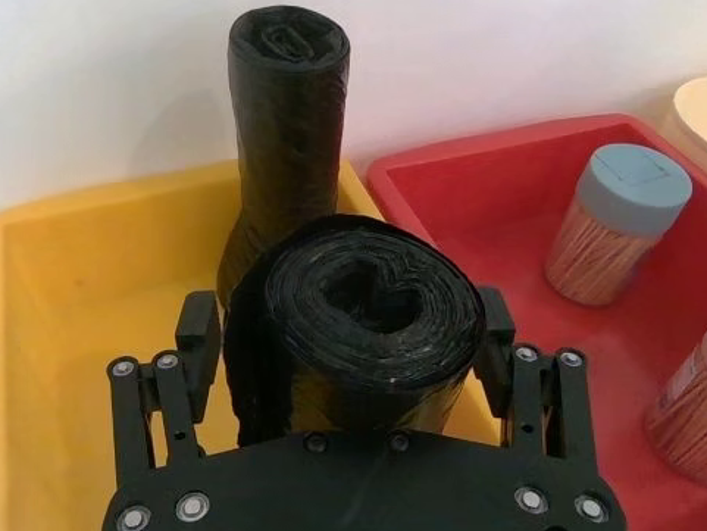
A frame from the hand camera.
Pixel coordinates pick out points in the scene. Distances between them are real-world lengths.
- What distance is there between point (546, 483) and point (416, 162)?
- About 24.2cm.
- Measure the straight-line distance from point (663, 31) to point (103, 364).
- About 38.5cm.
- How far from point (628, 234) is point (548, 24)?
- About 12.4cm.
